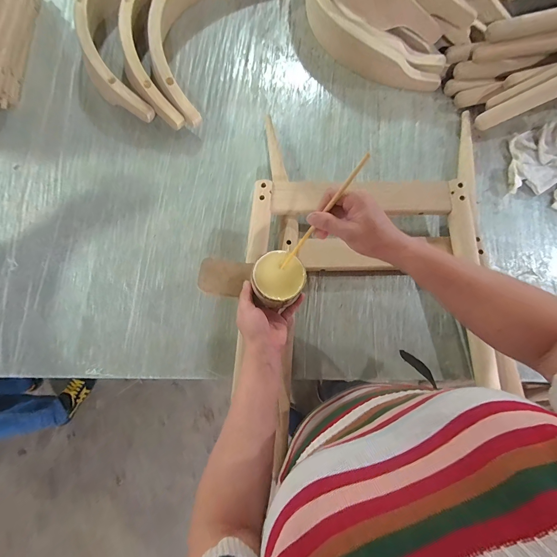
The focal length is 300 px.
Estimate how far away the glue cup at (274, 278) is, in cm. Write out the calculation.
Endpoints: (277, 250), (277, 311)
Physical span: about 9.5 cm
Apparent span = 311 - 250 = 61 px
Depth = focal length * physical span / apparent span = 300 * 9.5 / 61 = 46.7 cm
